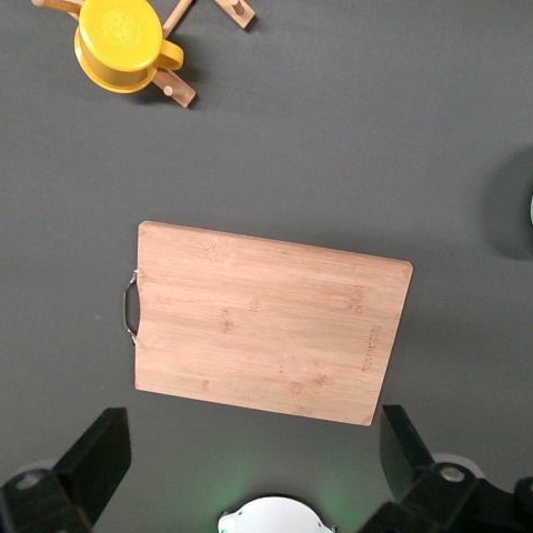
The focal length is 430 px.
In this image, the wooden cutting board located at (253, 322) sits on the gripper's left.
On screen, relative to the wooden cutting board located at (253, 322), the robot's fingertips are lower.
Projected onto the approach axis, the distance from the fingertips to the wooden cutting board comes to 379 millimeters.
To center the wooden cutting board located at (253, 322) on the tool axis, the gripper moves 27 millimeters left and 36 millimeters down.
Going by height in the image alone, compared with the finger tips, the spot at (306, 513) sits lower.
